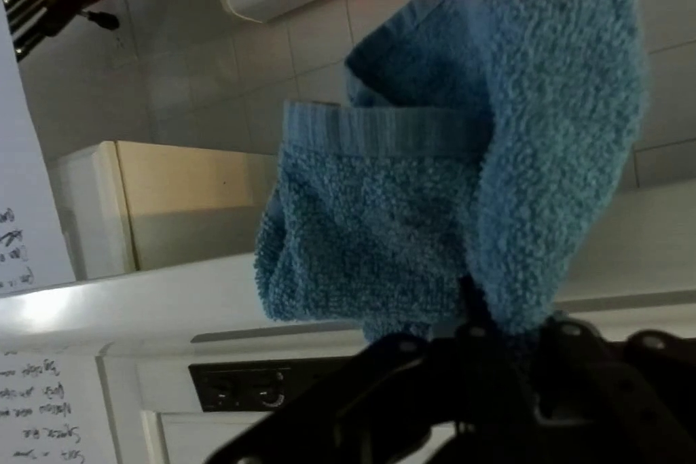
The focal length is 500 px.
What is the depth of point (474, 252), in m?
0.145
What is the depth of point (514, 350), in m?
0.131
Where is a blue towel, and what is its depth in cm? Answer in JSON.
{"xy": [406, 217], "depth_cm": 14.8}
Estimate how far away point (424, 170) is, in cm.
14.2
